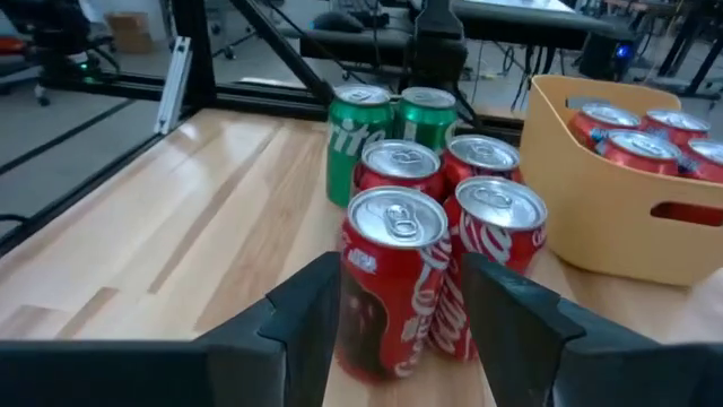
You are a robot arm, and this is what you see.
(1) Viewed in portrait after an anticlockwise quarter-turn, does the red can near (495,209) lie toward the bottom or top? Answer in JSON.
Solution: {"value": "top"}
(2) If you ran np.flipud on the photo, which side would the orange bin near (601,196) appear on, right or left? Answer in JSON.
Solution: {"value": "right"}
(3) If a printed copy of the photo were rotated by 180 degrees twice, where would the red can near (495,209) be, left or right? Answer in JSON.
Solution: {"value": "right"}
